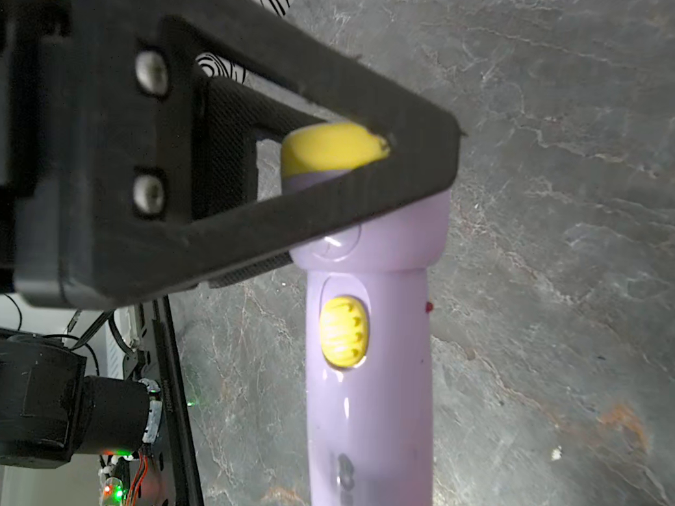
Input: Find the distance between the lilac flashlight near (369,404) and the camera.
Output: About 0.108 meters
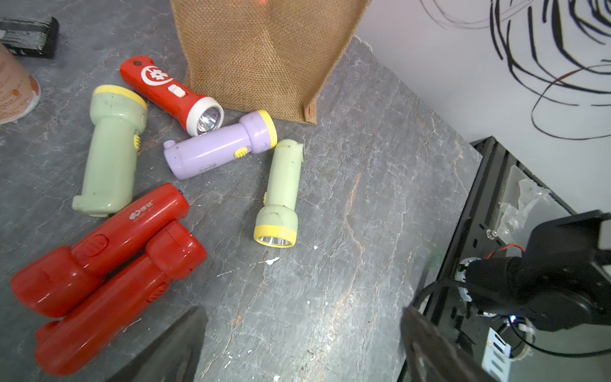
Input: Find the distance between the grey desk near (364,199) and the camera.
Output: About 0.308 meters
